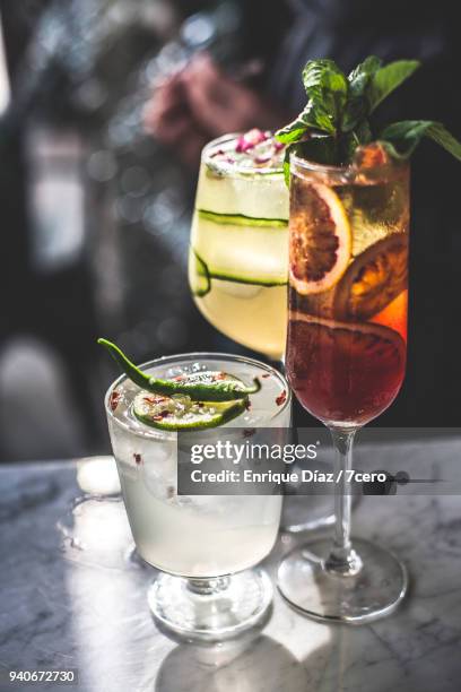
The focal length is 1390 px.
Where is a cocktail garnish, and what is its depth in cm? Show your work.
Location: (186, 386)
Opposite edges: (97, 342), (255, 392)
Span in pixels = √((255 − 97)² + (392 − 342)²) = 166 px
Real span ≈ 7.4 cm
Distance from the camera = focal length × real span / span in pixels = 1390 × 7.4 / 166 = 62.0 cm
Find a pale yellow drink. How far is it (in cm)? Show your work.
Location: (243, 242)
Opposite edges: (236, 136), (248, 346)
Span in pixels = √((248 − 236)² + (346 − 136)²) = 210 px
Real span ≈ 10.8 cm
Distance from the camera = focal length × real span / span in pixels = 1390 × 10.8 / 210 = 71.5 cm
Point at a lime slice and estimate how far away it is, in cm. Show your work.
Location: (188, 407)
Opposite edges: (133, 412), (246, 401)
Span in pixels = √((246 − 133)² + (412 − 401)²) = 114 px
Real span ≈ 5.0 cm
Distance from the camera = focal length × real span / span in pixels = 1390 × 5.0 / 114 = 61.0 cm
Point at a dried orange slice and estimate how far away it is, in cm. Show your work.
Location: (316, 238)
Opposite edges: (315, 183), (319, 292)
Span in pixels = √((319 − 315)² + (292 − 183)²) = 109 px
Real span ≈ 4.7 cm
Distance from the camera = focal length × real span / span in pixels = 1390 × 4.7 / 109 = 59.9 cm
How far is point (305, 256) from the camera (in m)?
0.608
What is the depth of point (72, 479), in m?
0.749
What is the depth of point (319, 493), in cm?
78.0
